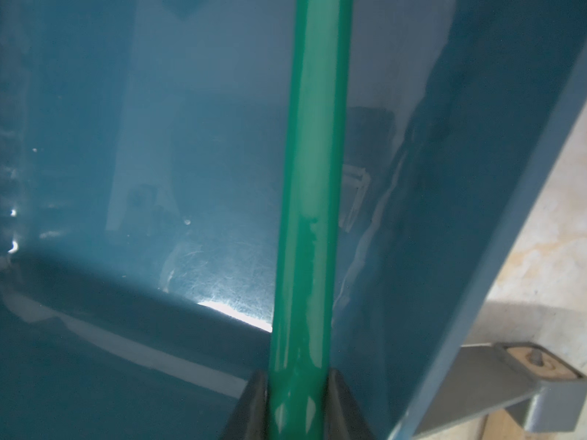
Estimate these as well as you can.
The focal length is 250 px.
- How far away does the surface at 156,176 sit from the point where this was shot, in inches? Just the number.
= 5.9
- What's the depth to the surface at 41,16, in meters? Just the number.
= 0.139
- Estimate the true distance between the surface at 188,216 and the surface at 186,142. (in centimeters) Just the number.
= 4.0
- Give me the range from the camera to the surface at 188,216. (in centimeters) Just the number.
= 15.1
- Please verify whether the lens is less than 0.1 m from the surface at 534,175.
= yes
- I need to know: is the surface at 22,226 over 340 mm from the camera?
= no
